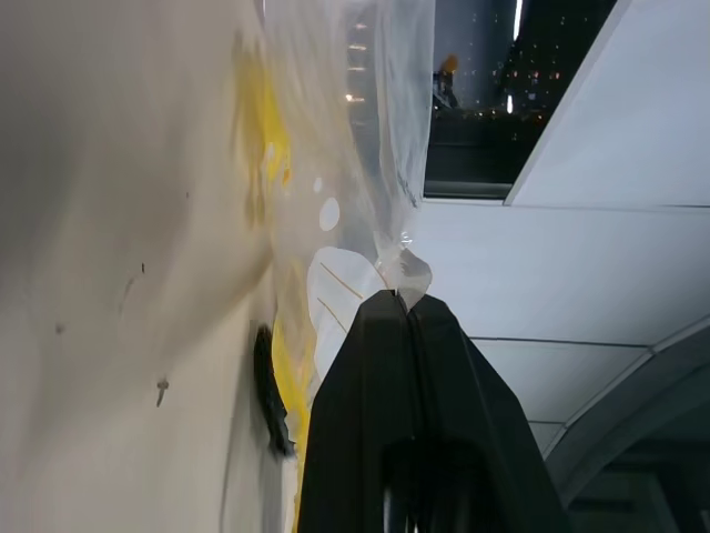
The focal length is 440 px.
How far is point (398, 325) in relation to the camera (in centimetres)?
7.7

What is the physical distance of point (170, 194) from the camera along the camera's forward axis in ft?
0.360

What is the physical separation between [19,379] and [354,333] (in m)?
0.056

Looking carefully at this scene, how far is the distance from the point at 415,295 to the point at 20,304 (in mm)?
69

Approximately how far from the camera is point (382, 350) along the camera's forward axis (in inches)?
2.81

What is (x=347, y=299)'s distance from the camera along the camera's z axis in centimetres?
13.2

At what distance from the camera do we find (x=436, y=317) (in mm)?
79

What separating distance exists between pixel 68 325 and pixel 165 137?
0.051 m

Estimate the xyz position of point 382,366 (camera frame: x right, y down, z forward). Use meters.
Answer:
(0.003, 0.015, 0.068)

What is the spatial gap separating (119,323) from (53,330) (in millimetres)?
18

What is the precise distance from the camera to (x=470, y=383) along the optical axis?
2.58 inches

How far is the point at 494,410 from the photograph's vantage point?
63mm

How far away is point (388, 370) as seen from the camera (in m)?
0.068

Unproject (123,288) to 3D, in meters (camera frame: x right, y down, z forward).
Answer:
(-0.053, 0.005, 0.097)

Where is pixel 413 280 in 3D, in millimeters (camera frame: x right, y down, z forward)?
(12, 3, 95)

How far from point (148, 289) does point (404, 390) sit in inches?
2.85

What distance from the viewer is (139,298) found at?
10.3cm
